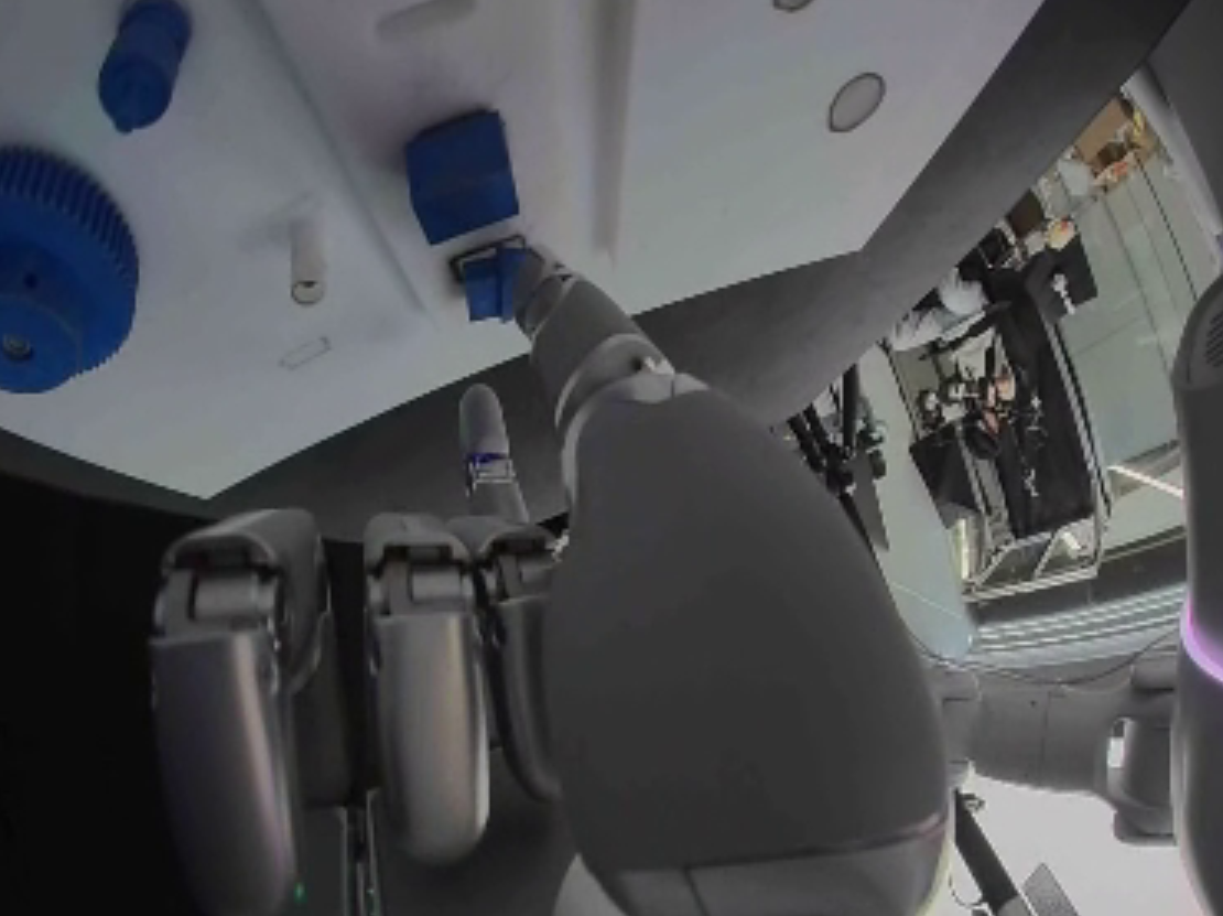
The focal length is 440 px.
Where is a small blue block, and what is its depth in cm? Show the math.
Pixel: (457, 173)
Edges: (447, 124), (473, 230)
Apparent size = √((473 − 447)² + (230 − 124)²) = 109 px
Actual size ≈ 2.0 cm
Depth = focal length × actual size / apparent size = 440 × 2.0 / 109 = 8.1 cm
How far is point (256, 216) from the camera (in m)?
0.08
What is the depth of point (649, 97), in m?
0.09
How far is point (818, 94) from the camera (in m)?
0.10
